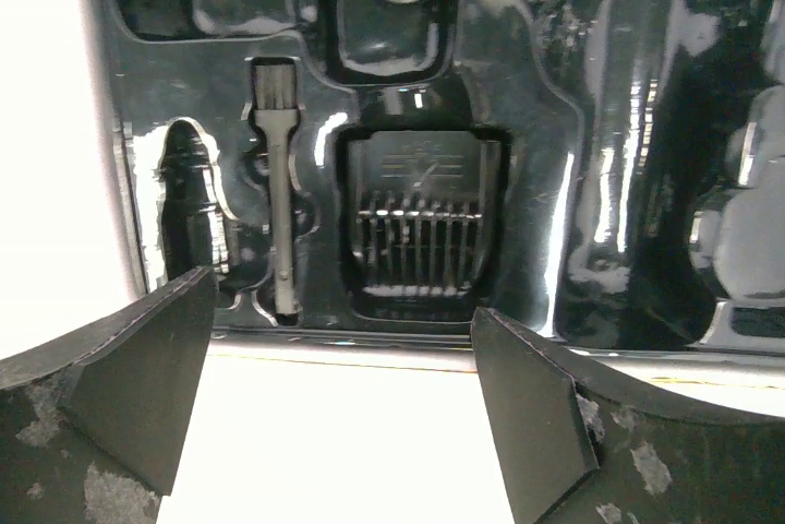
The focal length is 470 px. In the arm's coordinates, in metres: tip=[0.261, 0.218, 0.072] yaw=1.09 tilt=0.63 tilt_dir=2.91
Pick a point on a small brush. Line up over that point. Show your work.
Small brush: at (273, 75)
Spot straight below the gripper: (364, 267)
Error right in the image ≈ -0.036 m
Error up in the image ≈ 0.078 m
Image right, in the arm's axes = (cos(yaw), sin(yaw)) = (cos(1.09), sin(1.09)) = (0.462, 0.887)
Image up, in the arm's axes = (-sin(yaw), cos(yaw)) = (-0.887, 0.462)
Move = error right * image right + error up * image up = -0.036 * (0.462, 0.887) + 0.078 * (-0.887, 0.462) = (-0.086, 0.004) m
New position = tip + move = (0.261, 0.218) + (-0.086, 0.004) = (0.175, 0.222) m
Length of the move = sqrt((-0.086)^2 + 0.004^2) = 0.086 m
Lined up already (within 0.02 m)? 0.086 >= 0.02, so no
